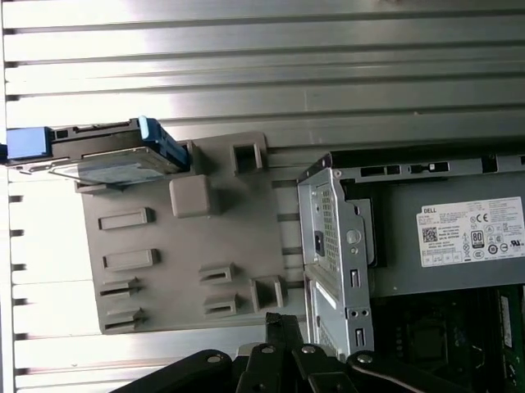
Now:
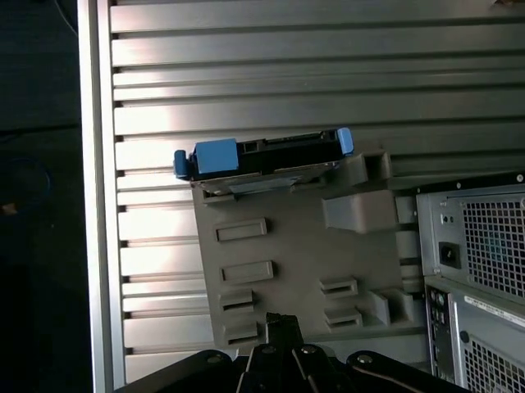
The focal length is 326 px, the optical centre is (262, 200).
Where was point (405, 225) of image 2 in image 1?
[292, 215]
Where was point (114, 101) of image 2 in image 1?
[7, 95]
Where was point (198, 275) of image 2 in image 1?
[86, 262]
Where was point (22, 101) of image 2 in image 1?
out of view
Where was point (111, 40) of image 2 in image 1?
[4, 35]
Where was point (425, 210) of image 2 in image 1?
[306, 200]
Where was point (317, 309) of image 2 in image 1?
[200, 296]
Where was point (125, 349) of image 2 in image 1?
[14, 334]
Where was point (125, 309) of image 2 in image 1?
[14, 296]
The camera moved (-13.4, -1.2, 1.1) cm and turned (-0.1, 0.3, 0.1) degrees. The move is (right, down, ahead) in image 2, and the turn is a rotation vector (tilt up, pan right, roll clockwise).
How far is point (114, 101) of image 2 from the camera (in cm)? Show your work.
In image 1: (7, 95)
Lens distortion: small
Without the rotation = (7, 95) rotated by (0.1, -0.3, -0.1) degrees = (4, 94)
Disparity in x = 4 − 114 = -110 px
Pixels from centre = 4 − 262 = -258 px
Depth = (focal length × move right − pixels from centre × move ahead) / disparity = (326 × (-13.4) − (-258) × 1.1) / (-110) = (-4368.4 − (-283.8)) / (-110) = -4084.6 / (-110) = 37.1 cm
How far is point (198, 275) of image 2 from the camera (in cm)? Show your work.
In image 1: (86, 262)
Lens distortion: small
Without the rotation = (86, 262) rotated by (0.1, -0.3, -0.1) degrees = (84, 262)
Disparity in x = 84 − 198 = -114 px
Pixels from centre = 84 − 262 = -178 px
Depth = (focal length × move right − pixels from centre × move ahead) / disparity = (326 × (-13.4) − (-178) × 1.1) / (-114) = (-4368.4 − (-195.8)) / (-114) = -4172.6 / (-114) = 36.6 cm
